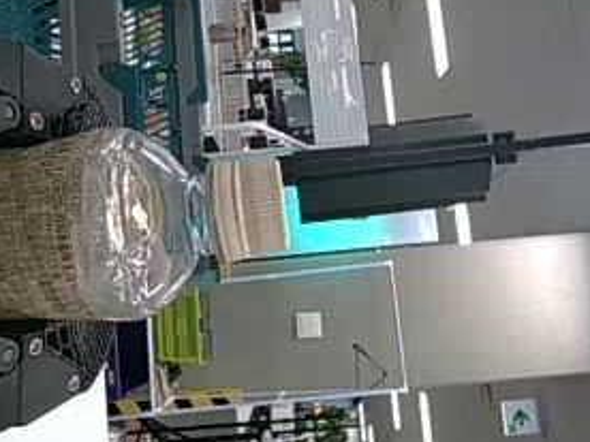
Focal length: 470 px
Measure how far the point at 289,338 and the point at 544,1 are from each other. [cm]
approx. 257.8cm
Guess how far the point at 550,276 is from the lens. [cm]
approx. 232.1cm
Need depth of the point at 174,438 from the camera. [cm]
approx. 287.3cm
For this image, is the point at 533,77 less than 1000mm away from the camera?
no
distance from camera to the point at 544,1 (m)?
approx. 2.923m
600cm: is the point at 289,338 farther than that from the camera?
no
